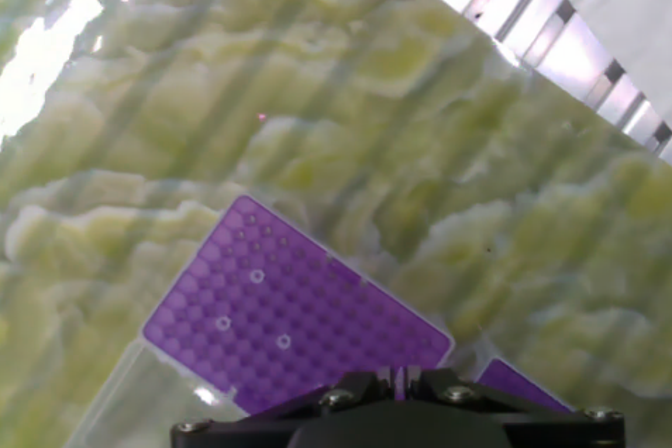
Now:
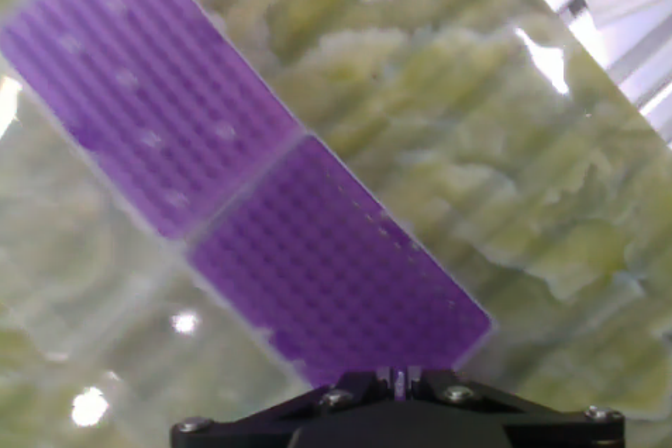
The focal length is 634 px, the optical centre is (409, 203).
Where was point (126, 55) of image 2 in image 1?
[274, 317]
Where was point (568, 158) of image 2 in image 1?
out of view
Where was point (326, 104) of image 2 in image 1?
[448, 287]
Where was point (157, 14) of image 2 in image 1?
[293, 272]
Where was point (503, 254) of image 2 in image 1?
[650, 386]
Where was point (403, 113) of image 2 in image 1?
[523, 277]
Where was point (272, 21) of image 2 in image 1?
[379, 222]
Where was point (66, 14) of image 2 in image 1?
[208, 293]
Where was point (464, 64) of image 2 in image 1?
[569, 216]
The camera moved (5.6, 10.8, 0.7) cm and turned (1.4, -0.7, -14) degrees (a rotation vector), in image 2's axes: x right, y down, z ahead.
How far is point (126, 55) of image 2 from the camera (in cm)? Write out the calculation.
Match in image 1: (274, 317)
Lens distortion: small
With the camera's turn undone = (274, 317) rotated by (-1.4, 0.7, 14) degrees = (256, 297)
Shift in y = 297 - 55 = 242 px
Pixels from centre = 297 - 203 = 94 px
Depth = (focal length · move down - pixels from centre · move ahead) / shift = (634 · 10.8 - 94 · 0.7) / 242 = (6847.2 - 65.8) / 242 = 6781.4 / 242 = 28.0 cm
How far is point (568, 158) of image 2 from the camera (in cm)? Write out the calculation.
Match in image 1: out of view, so can't triangulate
Depth by eye ≈ 32.9 cm
